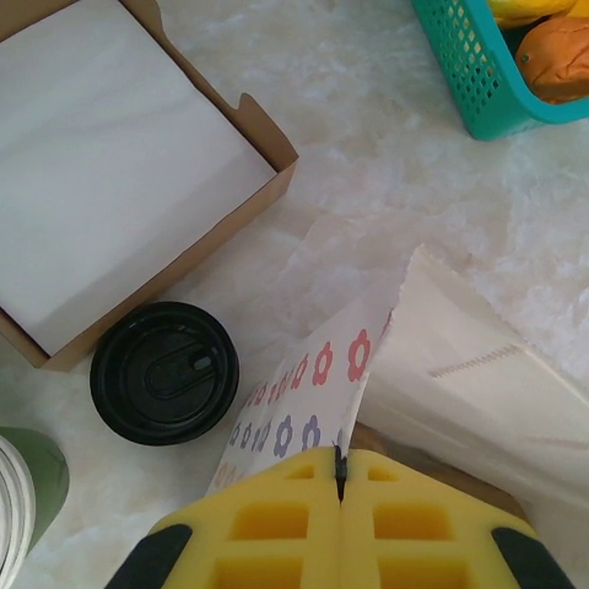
Sharing only one half of the picture, left or right, which half would mostly show the black lid?
left

Would turning the camera left reduce the error in centring the black lid?
yes

